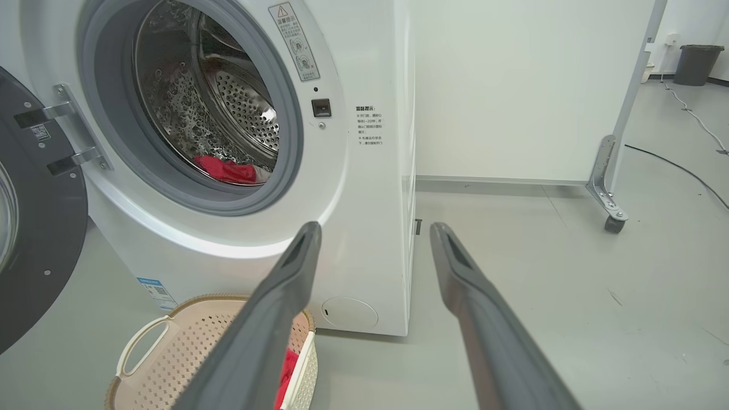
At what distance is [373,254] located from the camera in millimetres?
413

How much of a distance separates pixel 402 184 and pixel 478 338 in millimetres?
291

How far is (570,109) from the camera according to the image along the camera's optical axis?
0.734 meters

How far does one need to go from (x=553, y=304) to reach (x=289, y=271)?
0.696 metres

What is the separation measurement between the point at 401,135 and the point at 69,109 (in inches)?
18.14

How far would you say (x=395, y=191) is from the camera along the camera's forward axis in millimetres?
347

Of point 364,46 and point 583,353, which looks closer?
point 364,46

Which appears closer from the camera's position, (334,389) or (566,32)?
(334,389)

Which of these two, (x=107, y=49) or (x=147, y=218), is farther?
(x=147, y=218)

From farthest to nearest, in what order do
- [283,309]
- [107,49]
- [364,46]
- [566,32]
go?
[566,32]
[107,49]
[364,46]
[283,309]

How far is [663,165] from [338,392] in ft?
4.557

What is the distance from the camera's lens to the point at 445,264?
3.39 inches

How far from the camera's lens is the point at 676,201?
0.834 m

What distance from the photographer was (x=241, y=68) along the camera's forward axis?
660 millimetres

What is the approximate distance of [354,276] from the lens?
1.465 feet

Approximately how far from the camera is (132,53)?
398 mm

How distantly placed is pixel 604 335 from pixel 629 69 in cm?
61.9

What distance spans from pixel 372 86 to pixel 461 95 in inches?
23.23

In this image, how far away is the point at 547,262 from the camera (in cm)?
68.6

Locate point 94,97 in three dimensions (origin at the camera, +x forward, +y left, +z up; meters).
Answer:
(0.369, 0.364, 0.141)

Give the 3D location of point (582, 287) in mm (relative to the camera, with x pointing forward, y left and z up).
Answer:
(616, -497, -196)

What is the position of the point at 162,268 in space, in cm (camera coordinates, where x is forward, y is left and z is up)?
(52.9, 38.1, -12.9)

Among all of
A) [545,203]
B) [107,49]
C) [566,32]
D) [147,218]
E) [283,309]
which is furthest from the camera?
[545,203]
